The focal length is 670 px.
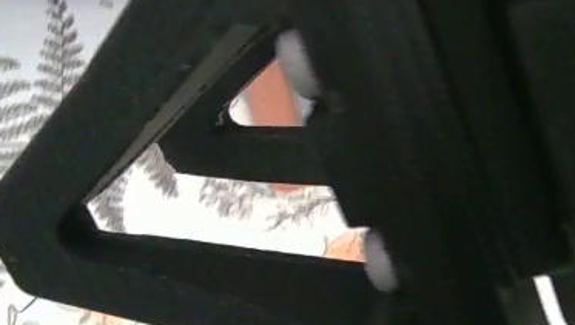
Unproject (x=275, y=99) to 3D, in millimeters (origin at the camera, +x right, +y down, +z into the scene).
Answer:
(-3, -19, 209)

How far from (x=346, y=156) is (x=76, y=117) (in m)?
0.038

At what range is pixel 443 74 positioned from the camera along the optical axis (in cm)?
5.3

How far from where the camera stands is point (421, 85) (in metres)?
0.054

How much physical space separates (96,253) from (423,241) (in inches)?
2.19

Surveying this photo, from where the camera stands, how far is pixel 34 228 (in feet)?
0.329

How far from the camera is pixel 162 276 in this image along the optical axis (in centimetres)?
9.3

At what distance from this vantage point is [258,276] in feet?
0.299

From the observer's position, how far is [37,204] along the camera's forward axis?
0.098 meters

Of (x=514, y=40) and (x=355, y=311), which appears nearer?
(x=514, y=40)

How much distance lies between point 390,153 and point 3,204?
65 mm

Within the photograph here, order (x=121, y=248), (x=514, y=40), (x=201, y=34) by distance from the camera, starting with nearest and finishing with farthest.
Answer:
(x=514, y=40), (x=201, y=34), (x=121, y=248)

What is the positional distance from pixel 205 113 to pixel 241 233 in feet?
0.273

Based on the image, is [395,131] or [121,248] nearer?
[395,131]

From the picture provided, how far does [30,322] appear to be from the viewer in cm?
20.7

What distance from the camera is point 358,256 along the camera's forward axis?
0.222 meters

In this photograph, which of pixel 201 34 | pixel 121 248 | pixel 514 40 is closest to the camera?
pixel 514 40

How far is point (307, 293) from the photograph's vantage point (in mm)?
86

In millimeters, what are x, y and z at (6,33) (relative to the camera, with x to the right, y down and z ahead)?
(-73, -35, 197)

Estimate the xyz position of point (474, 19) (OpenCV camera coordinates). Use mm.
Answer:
(14, -11, 50)

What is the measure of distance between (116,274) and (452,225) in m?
0.055
